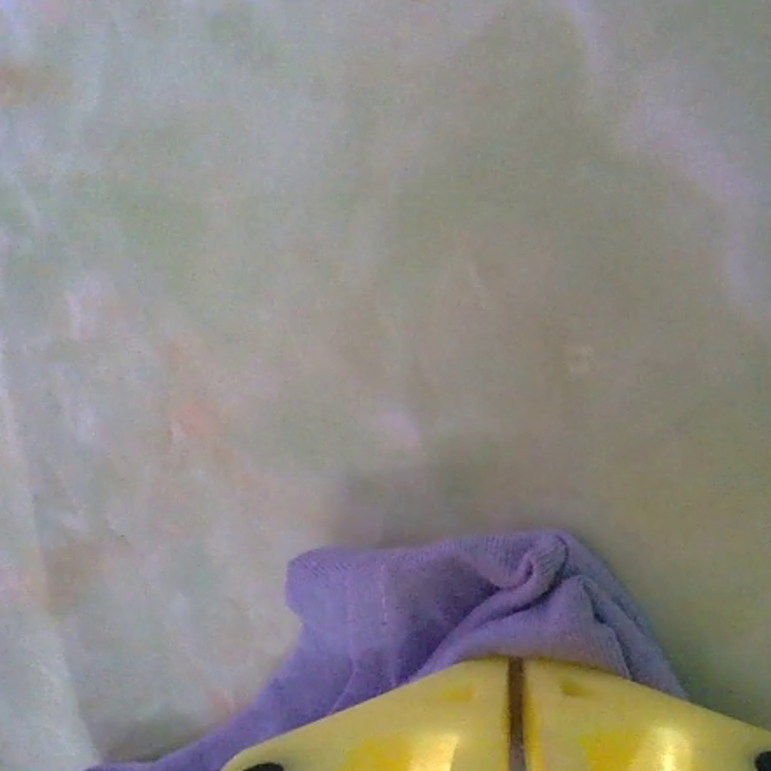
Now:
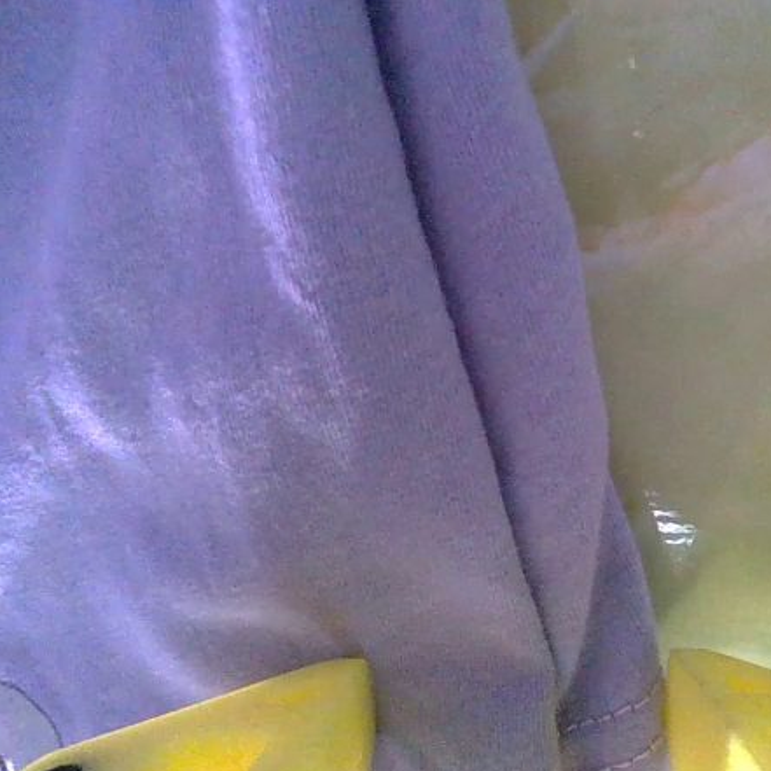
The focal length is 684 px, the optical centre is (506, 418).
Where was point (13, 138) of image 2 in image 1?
out of view
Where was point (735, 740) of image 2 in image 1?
on the gripper
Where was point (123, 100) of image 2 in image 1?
out of view
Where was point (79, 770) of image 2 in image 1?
on the gripper
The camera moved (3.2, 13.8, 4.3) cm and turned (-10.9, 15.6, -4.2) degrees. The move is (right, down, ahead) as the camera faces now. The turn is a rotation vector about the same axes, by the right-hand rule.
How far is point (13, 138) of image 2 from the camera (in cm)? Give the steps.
Match in image 1: out of view, so can't triangulate
Depth ≈ 9.4 cm
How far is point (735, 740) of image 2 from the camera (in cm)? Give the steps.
Match in image 1: it moves with the camera, so can't triangulate
Depth ≈ 6.6 cm
